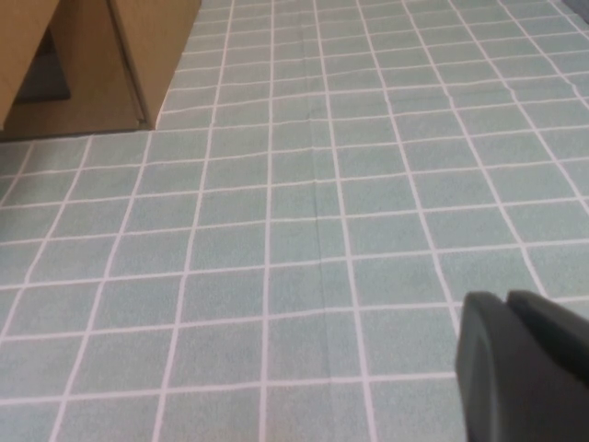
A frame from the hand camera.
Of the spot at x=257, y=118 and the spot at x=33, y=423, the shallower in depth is the spot at x=33, y=423.
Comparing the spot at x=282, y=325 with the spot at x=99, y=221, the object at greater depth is the spot at x=99, y=221.
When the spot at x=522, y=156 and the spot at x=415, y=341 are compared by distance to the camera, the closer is the spot at x=415, y=341.
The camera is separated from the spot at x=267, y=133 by 426 millimetres.
